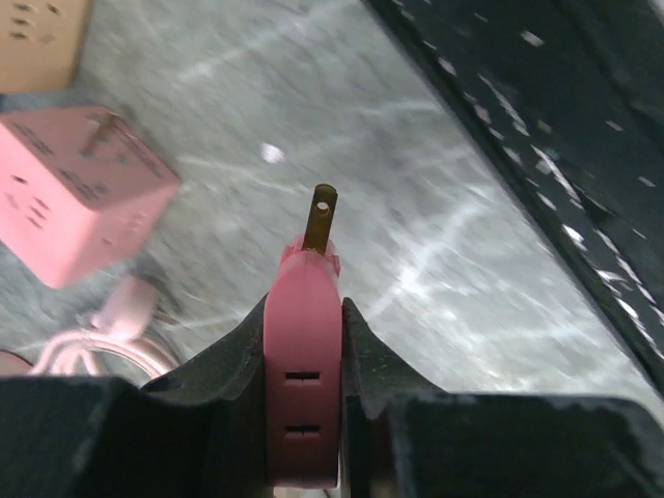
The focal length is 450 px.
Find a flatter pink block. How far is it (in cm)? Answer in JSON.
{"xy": [70, 204], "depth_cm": 19.0}
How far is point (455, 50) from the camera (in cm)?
16.7
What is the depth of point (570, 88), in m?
0.157
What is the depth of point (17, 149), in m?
0.189
